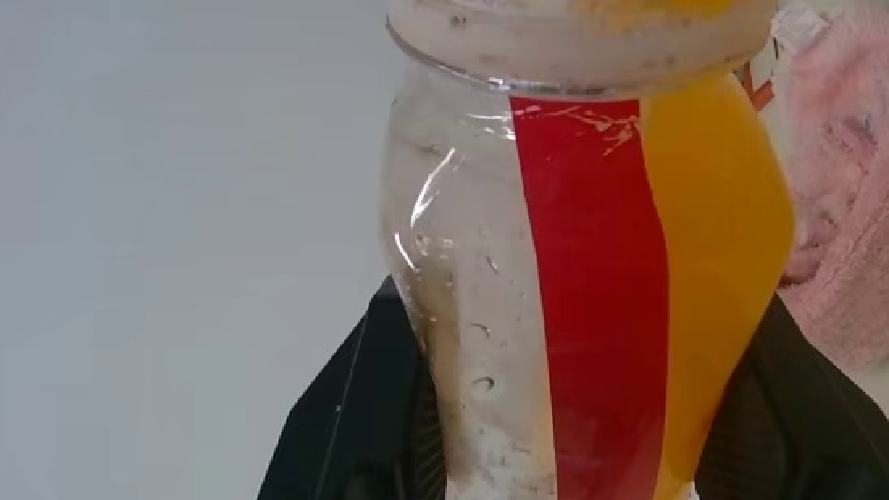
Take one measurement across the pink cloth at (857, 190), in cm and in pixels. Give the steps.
True size ≈ 19.0 cm
Edge pixels: (855, 371), (860, 5)
Apparent size = √((860 - 855)² + (371 - 5)²) = 366 px
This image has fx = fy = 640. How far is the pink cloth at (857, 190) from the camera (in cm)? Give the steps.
Distance from the camera = focal length × true size / apparent size = 640 × 19.0 / 366 = 33.2 cm
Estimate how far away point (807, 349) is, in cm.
6.7
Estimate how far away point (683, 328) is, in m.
0.062
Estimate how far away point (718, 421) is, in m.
0.074
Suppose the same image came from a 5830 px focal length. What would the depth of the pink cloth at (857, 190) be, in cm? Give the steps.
Distance from the camera = focal length × true size / apparent size = 5830 × 19.0 / 366 = 302.7 cm
